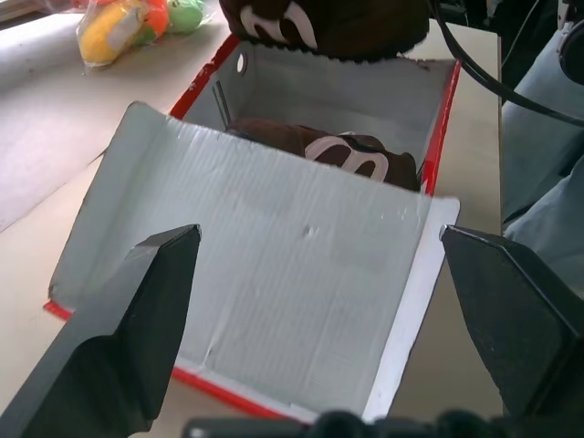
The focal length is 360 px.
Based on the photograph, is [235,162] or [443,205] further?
[235,162]

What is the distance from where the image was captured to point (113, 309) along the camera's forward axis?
0.204 feet

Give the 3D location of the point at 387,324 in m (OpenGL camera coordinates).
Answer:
(0.055, -0.059, -0.202)

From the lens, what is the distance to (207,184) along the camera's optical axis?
0.782ft

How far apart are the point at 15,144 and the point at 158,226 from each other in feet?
0.663

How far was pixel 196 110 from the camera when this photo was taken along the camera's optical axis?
278 millimetres

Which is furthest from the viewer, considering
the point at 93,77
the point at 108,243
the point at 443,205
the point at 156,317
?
the point at 93,77

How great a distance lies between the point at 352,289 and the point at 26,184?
27.9 cm

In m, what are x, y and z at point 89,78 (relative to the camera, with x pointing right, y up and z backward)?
(-0.227, 0.162, -0.404)

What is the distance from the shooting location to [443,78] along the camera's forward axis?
0.946 ft

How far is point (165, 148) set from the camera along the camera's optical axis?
0.247 meters

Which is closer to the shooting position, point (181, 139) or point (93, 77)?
point (181, 139)

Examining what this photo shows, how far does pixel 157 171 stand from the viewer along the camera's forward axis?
9.64 inches

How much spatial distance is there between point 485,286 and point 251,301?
0.519ft

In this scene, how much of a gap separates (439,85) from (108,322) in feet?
1.008

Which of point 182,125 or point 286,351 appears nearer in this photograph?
point 286,351

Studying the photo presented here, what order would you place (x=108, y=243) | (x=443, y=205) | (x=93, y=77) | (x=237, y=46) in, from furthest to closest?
(x=93, y=77) > (x=237, y=46) > (x=108, y=243) > (x=443, y=205)

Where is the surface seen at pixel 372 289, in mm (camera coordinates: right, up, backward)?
(48, -40, -210)

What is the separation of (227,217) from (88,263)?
0.096 metres

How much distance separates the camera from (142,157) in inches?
9.64

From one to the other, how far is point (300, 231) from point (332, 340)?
0.068 meters

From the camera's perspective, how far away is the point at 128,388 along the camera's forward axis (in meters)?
0.065

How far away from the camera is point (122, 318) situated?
0.061m
